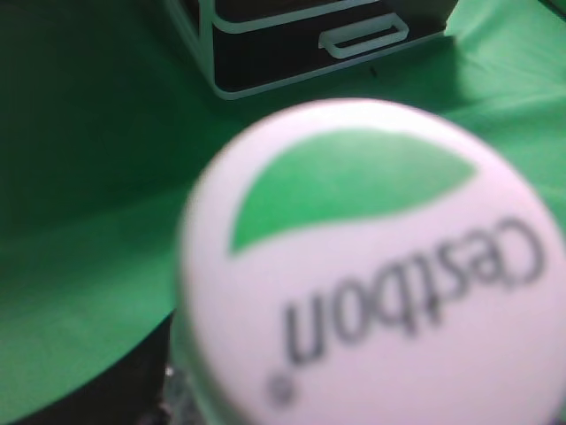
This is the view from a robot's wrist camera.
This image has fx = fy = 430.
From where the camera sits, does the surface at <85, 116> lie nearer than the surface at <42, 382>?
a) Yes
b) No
b
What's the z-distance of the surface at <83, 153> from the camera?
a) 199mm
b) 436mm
b
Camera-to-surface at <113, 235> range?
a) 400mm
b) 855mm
a
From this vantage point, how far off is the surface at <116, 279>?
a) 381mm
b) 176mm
a
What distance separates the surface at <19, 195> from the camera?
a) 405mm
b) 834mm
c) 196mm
a
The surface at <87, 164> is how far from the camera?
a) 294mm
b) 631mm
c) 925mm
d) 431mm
d
